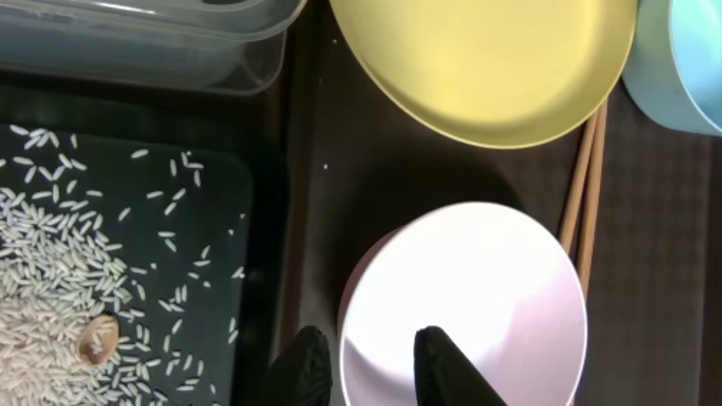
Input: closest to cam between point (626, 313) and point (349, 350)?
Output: Point (349, 350).
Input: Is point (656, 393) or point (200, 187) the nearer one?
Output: Point (200, 187).
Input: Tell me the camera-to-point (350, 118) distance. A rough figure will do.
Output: 23 cm.
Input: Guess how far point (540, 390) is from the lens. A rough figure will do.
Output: 22 cm.
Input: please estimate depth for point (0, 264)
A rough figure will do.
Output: 18 cm.
